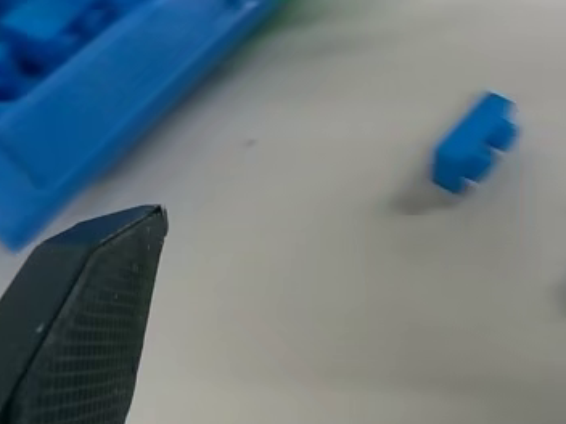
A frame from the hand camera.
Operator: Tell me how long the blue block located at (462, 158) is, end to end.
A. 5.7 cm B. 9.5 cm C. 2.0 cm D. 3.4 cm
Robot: D
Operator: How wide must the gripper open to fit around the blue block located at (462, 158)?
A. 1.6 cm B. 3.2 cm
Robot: A
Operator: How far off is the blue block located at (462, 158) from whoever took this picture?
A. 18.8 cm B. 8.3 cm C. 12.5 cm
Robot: A
